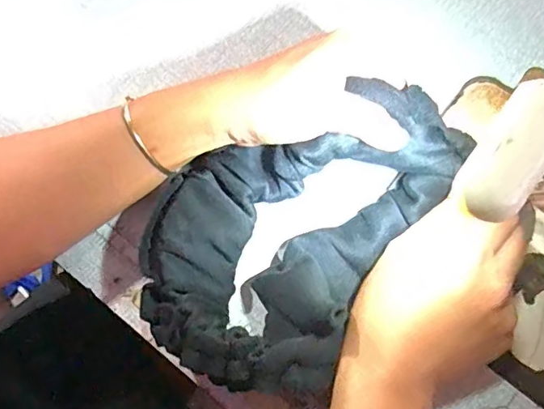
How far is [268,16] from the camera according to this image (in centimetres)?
39.8

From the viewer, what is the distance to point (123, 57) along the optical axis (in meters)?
0.381

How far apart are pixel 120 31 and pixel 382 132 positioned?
0.221 metres

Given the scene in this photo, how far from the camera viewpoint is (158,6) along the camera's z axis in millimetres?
390

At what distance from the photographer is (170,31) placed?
38.5 cm

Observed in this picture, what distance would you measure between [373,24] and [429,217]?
0.572 ft

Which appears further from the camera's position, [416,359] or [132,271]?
[132,271]

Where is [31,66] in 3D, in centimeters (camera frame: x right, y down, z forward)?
(-18.5, -10.6, 38.6)

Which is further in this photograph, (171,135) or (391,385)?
(171,135)

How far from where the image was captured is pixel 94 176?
30.0 cm

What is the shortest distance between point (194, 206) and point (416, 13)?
0.235m

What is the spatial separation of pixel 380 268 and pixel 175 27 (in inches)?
9.37

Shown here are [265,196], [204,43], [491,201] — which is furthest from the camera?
[204,43]

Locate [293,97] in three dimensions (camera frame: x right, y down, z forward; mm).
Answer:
(13, -63, 297)

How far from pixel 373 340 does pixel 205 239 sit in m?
0.118

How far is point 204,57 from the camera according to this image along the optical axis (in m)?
0.388

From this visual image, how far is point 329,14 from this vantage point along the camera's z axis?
0.401 m

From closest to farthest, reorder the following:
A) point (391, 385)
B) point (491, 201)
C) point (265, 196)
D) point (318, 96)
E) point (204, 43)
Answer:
point (491, 201) < point (391, 385) < point (318, 96) < point (265, 196) < point (204, 43)

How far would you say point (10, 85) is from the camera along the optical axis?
0.383m

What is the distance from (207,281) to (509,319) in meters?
0.176

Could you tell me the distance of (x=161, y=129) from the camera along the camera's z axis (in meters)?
0.308

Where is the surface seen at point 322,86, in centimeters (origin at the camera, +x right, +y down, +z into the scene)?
(3.0, -6.9, 29.7)
